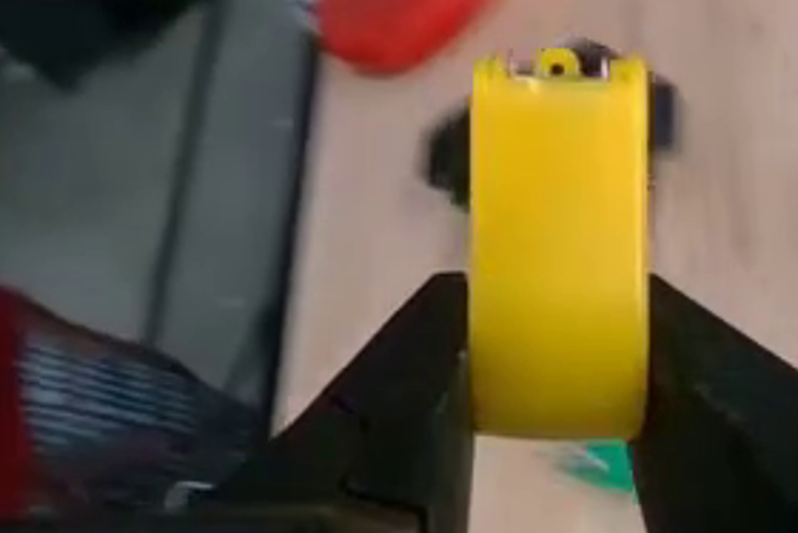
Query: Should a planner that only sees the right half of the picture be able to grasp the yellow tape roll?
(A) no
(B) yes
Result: (B)
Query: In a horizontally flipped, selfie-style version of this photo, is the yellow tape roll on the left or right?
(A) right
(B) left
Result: (B)
